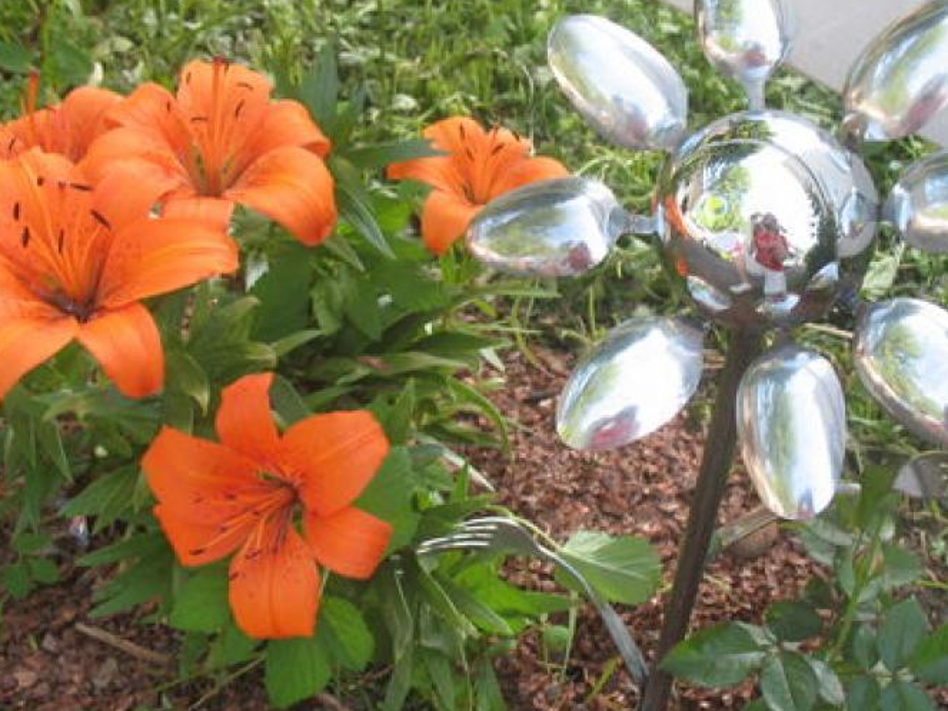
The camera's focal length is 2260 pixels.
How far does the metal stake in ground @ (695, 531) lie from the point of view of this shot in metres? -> Roughly 1.111 m.
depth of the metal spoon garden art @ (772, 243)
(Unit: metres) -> 0.961 m.
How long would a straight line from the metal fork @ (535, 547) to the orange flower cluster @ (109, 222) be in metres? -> roughly 0.267 m
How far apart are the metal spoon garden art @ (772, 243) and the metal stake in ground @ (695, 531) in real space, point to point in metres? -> I'd say 0.205 m.
